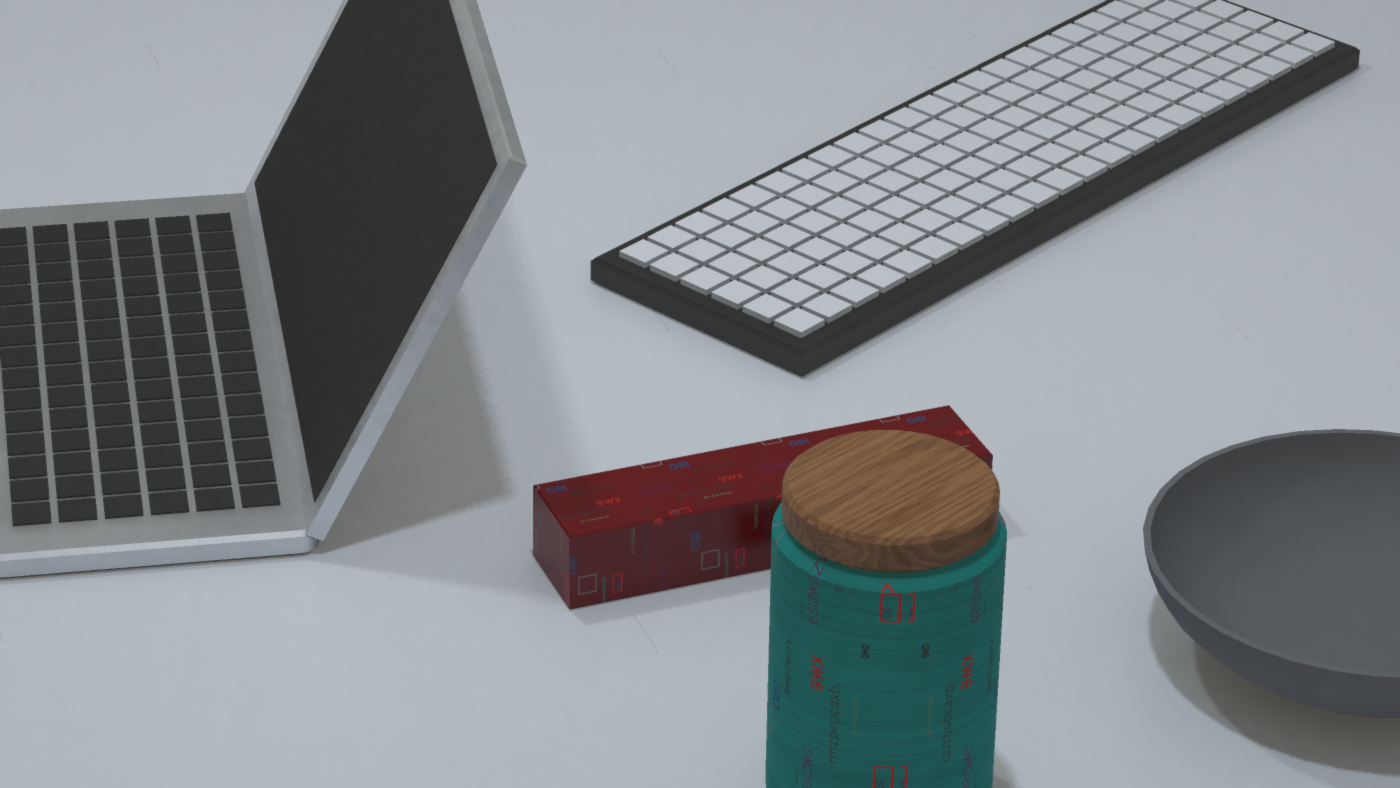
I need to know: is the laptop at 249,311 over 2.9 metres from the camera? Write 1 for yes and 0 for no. 0
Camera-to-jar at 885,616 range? 1.56 metres
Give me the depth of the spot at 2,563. 1.77 metres
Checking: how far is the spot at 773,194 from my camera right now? 2.04 metres
